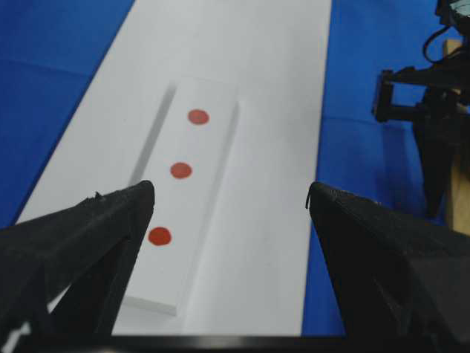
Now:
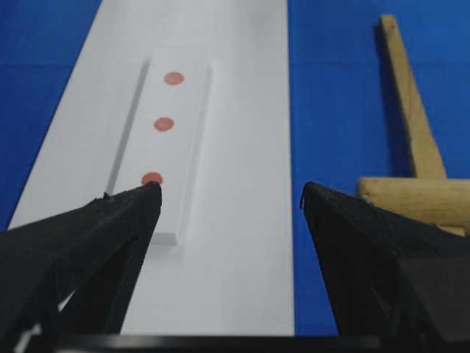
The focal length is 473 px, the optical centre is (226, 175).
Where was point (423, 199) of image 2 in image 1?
hidden
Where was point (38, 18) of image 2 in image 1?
[62, 15]
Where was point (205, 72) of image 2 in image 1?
[232, 114]
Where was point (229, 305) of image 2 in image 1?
out of view
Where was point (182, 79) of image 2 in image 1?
[206, 119]
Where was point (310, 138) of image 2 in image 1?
hidden
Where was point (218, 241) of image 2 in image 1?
[221, 317]
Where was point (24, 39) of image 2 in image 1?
[43, 36]
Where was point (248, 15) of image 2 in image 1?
[284, 51]
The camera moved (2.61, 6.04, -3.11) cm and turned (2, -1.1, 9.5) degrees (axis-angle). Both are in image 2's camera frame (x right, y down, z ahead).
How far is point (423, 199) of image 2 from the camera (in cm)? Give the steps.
In image 1: hidden, so can't triangulate
Depth by eye ~ 34.3 cm
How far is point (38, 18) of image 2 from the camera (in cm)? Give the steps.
In image 1: (62, 15)
Lens distortion: small
Corrected for the turn = (62, 15) rotated by (-2, 1.1, -9.5) degrees = (51, 62)
Disparity in y = 62 - 18 = 44 px
Pixels from centre = 62 - 175 = -113 px
Depth = (focal length * move down - pixels from centre * move ahead) / disparity = (473 * 6.04 - (-113) * (-3.11)) / 44 = (2856.92 - 351.43) / 44 = 2505.49 / 44 = 56.9 cm
